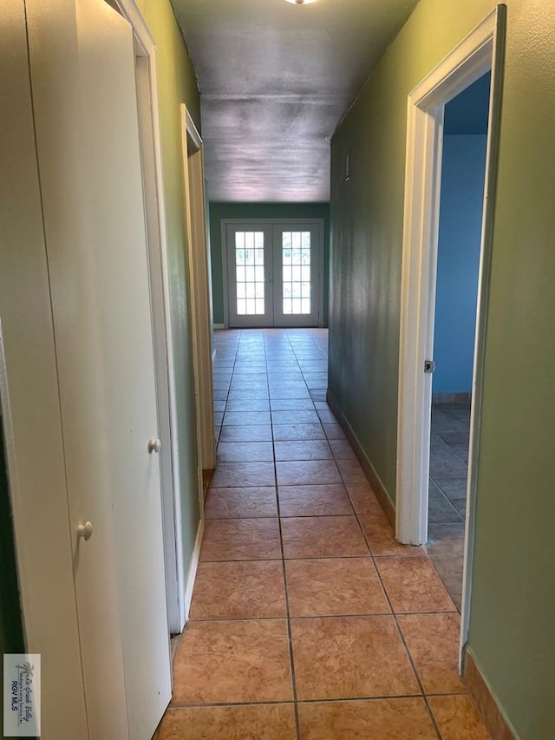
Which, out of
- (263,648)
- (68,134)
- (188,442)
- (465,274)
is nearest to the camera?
(68,134)

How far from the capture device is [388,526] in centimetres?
284

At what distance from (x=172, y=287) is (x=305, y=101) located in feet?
6.87

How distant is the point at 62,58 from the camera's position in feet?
3.09

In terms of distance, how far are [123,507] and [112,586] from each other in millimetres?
191

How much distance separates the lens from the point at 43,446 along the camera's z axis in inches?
33.4

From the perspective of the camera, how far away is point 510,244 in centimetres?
144

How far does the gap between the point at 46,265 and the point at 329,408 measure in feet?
14.1

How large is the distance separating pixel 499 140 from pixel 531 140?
0.59 ft

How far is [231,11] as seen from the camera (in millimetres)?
2137

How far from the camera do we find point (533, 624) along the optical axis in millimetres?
1361

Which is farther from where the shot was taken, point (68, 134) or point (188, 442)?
point (188, 442)

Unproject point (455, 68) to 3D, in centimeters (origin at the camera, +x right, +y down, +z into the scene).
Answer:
(60, -102, 181)

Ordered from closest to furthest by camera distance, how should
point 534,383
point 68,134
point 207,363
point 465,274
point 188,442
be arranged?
point 68,134
point 534,383
point 188,442
point 207,363
point 465,274

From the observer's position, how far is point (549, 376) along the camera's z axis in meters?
1.25

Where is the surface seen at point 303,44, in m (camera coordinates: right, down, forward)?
(0.12, -1.50, 2.48)

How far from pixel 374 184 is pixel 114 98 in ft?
6.68

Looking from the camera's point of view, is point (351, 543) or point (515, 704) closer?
point (515, 704)

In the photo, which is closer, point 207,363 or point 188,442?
point 188,442

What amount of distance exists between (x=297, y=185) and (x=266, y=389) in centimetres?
342

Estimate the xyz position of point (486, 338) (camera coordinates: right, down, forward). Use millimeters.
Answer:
(618, -93, 1594)

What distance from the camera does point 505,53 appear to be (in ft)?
4.71

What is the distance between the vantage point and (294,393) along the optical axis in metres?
5.67
